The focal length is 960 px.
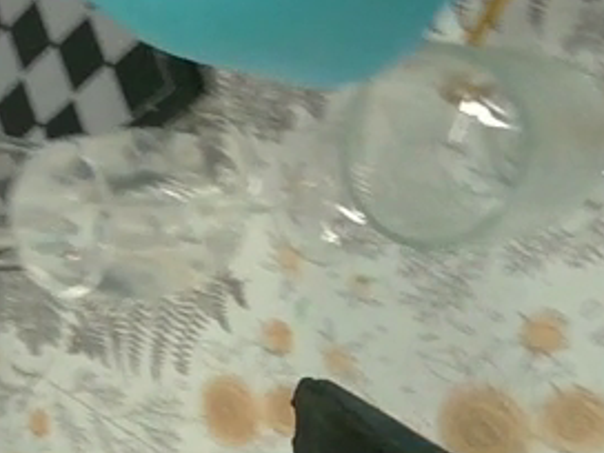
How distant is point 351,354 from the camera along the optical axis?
1.622 feet

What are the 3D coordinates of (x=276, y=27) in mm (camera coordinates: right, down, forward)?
(-7, -46, 231)

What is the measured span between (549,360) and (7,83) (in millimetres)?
367

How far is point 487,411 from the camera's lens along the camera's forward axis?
45.6 centimetres

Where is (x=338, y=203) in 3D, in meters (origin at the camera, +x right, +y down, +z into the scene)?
(0.015, -0.011, 0.493)

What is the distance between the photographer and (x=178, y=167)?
0.38 metres

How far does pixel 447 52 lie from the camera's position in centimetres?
33.1

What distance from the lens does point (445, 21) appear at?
454mm

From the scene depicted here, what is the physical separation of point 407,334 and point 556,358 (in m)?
0.07

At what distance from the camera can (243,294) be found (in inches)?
20.94

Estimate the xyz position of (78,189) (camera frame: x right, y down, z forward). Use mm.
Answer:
(-81, -14, 343)

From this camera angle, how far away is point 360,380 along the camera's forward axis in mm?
492

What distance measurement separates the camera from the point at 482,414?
0.46 metres

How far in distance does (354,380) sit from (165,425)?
0.14m

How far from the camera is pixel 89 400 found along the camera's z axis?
24.00 inches
